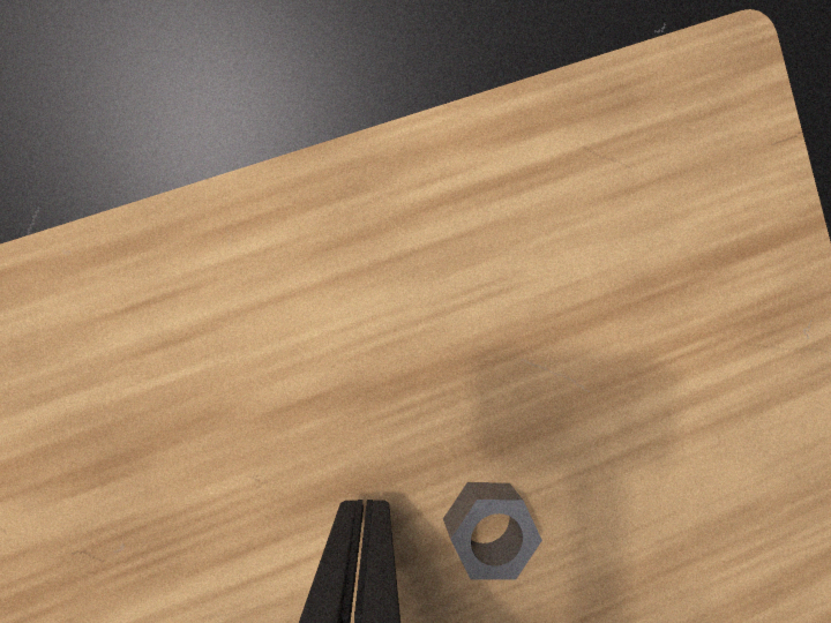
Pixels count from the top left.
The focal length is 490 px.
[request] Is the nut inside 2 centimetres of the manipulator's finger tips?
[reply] no
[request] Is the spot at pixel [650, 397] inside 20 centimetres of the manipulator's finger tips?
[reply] yes
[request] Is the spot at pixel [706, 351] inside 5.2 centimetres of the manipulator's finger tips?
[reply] no
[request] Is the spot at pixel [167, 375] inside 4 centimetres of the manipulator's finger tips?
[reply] no
